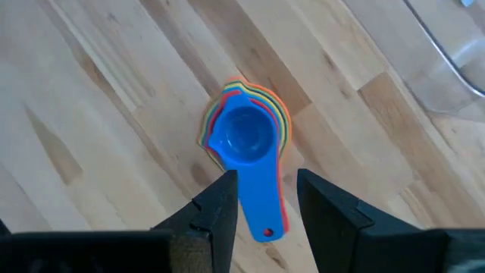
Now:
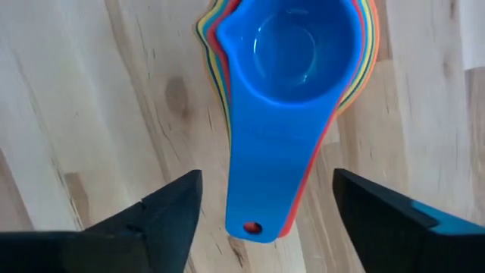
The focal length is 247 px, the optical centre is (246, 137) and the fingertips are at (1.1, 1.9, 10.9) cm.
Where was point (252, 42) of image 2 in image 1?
[227, 141]
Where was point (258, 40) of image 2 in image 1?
[229, 138]
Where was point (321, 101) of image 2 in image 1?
[268, 155]
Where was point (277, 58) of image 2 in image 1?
[241, 142]
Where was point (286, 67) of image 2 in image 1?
[246, 143]
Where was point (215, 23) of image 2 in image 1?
[206, 139]
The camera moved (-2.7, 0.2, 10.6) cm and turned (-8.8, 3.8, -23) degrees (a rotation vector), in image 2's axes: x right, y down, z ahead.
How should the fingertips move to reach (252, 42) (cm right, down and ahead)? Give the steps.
Same point in image 1: (227, 141)
Lens distortion: small
Without the rotation = (227, 141) rotated by (8.8, -3.8, 23) degrees = (218, 93)
Parallax in y = 93 − 42 = 51 px
Pixels from centre = 93 − 137 = -44 px
Depth = (focal length × move down − pixels from centre × move ahead) / parallax = (247 × 0.2 − (-44) × 10.6) / 51 = (49.4 − (-466.4)) / 51 = 515.8 / 51 = 10.1 cm
Right of the camera = (x − centre x) × depth / focal length = (252 − 246) × 10.1 / 247 = 0.2 cm
Down from the camera = (y − centre y) × depth / focal length = (42 − 137) × 10.1 / 247 = -3.9 cm
From the fingertips = (right, down, depth) − fingertips = (0.2, -3.9, 10.1) − (1.1, 1.9, 10.9) = (-0.9, -5.8, -0.8) cm
Between the fingers? no
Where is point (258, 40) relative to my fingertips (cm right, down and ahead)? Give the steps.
Same point in image 1: (229, 138)
Lens distortion: small
Without the rotation = (229, 138) rotated by (8.8, -3.8, 23) degrees = (221, 90)
Parallax in y = 90 − 40 = 50 px
Pixels from centre = 90 − 137 = -47 px
Depth = (focal length × move down − pixels from centre × move ahead) / parallax = (247 × 0.2 − (-47) × 10.6) / 50 = (49.4 − (-498.2)) / 50 = 547.6 / 50 = 11.0 cm
Right of the camera = (x − centre x) × depth / focal length = (258 − 246) × 11.0 / 247 = 0.5 cm
Down from the camera = (y − centre y) × depth / focal length = (40 − 137) × 11.0 / 247 = -4.3 cm
From the fingertips = (right, down, depth) − fingertips = (0.5, -4.3, 11.0) − (1.1, 1.9, 10.9) = (-0.6, -6.2, 0.1) cm
Between the fingers? no
